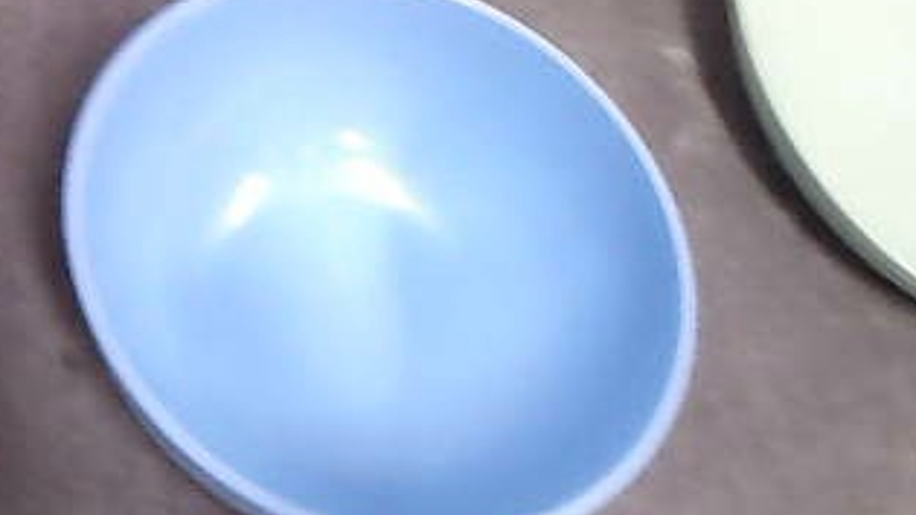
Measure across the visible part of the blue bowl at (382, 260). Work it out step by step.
Physical size ~ 13.7 cm
Edges: (71, 260), (687, 260)
Apparent size = 687 - 71 = 616 px
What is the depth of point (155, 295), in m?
0.294
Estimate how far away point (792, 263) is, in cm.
39.6
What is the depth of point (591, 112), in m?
0.321
